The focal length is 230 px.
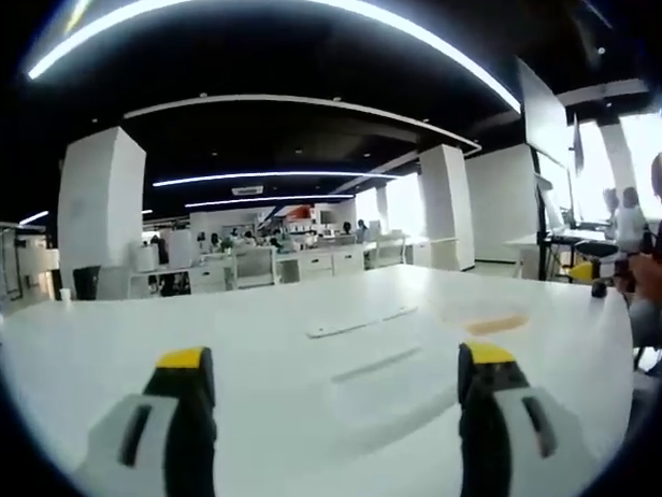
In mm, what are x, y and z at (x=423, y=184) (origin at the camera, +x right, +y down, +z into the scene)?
(2088, -1430, 4641)

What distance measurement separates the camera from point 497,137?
3476 mm

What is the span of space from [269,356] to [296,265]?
2137 mm

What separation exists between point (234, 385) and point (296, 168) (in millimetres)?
5184

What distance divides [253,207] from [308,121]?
258.3 cm

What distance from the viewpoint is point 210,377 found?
8.2 centimetres

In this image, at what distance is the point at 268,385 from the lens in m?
0.286

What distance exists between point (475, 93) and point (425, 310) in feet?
11.592

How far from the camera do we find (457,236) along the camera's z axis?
3993 mm

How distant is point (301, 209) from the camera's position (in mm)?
5148

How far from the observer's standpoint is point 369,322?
0.510 m

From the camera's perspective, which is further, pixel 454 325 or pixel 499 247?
pixel 499 247

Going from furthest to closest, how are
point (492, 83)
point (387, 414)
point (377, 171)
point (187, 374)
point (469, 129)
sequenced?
point (377, 171) > point (469, 129) > point (492, 83) > point (387, 414) > point (187, 374)

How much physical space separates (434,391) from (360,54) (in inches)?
109.78

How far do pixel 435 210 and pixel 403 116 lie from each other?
2.143 metres

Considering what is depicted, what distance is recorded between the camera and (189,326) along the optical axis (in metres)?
0.511

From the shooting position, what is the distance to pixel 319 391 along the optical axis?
0.895 feet

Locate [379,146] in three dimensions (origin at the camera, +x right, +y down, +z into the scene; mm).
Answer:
(1027, -2131, 4345)

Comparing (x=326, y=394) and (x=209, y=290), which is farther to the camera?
(x=209, y=290)

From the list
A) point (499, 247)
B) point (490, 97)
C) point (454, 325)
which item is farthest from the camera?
point (499, 247)

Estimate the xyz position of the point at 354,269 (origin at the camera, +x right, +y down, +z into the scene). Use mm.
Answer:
(275, 250, 2682)

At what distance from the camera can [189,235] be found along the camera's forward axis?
2.070 m

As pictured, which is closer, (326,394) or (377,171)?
(326,394)
